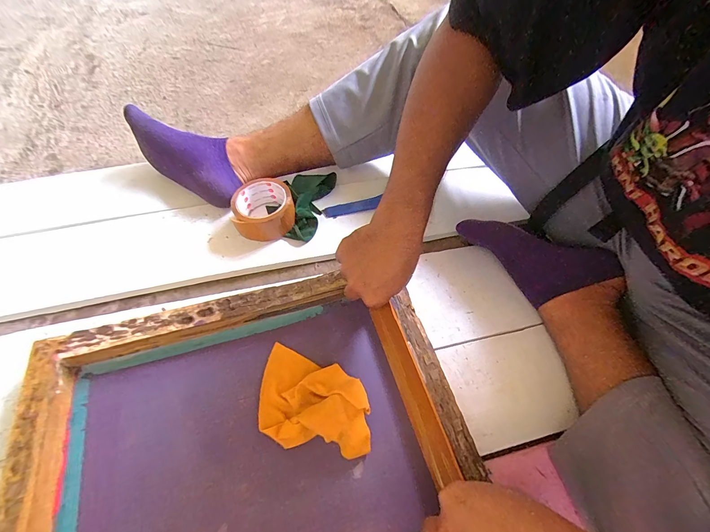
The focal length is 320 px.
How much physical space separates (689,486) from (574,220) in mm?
308

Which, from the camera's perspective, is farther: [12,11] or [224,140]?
[12,11]

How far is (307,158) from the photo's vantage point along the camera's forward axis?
54.6 cm

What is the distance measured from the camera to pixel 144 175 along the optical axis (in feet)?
1.893

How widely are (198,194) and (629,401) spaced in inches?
25.58

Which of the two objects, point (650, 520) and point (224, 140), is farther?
point (224, 140)

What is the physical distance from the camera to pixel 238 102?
72.2 cm

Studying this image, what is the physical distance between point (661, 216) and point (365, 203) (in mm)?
392

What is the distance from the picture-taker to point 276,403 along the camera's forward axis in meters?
0.379

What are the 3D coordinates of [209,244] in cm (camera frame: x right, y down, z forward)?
(-23.0, -3.4, 50.2)

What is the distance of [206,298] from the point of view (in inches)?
18.26

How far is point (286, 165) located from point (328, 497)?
1.574ft

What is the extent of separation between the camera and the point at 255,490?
344 millimetres

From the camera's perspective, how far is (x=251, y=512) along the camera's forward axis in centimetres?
33.3

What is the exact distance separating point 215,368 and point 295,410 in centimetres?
11.9

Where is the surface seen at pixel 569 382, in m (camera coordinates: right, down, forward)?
(0.271, 0.148, 0.400)

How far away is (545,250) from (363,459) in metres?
0.380

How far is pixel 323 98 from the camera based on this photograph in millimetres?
513

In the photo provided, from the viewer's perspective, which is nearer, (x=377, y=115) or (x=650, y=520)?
(x=650, y=520)

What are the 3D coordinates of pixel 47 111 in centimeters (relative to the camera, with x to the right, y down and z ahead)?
(-64.5, -32.5, 66.5)

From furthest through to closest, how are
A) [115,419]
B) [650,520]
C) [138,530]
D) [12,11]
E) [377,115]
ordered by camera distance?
[12,11]
[377,115]
[115,419]
[138,530]
[650,520]

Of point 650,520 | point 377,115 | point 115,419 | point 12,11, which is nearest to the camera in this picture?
point 650,520

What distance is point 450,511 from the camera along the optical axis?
10.32 inches
